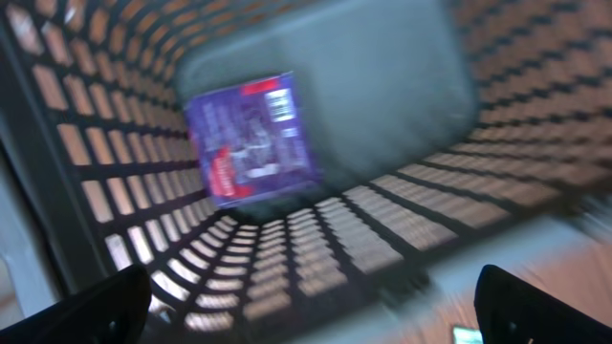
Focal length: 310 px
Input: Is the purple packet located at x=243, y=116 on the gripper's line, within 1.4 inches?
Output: no
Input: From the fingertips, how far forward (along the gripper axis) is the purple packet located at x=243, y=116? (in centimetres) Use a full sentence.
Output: The fingertips would draw level with the purple packet located at x=243, y=116 after a forward move of 25.0 centimetres.
